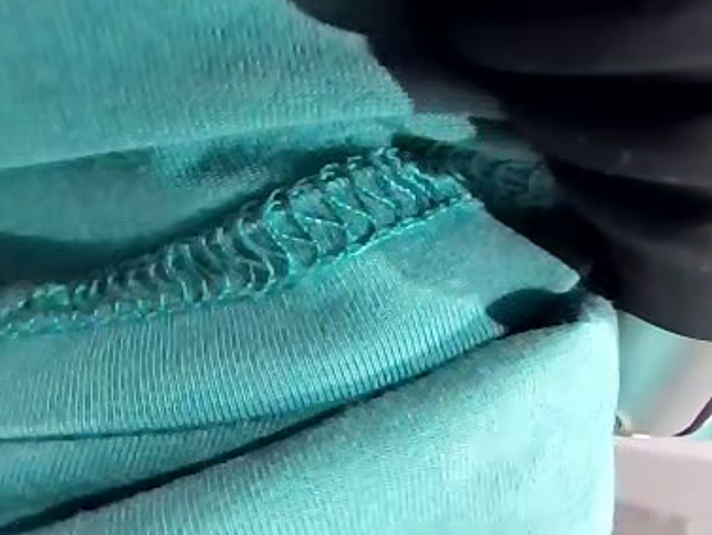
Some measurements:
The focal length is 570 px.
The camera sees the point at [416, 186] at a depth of 7.5 cm.
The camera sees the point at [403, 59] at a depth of 6.5 cm.
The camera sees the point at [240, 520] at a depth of 6.2 cm.
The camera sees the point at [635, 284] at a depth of 7.7 cm.
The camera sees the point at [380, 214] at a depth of 7.4 cm.
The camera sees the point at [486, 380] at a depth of 7.3 cm.
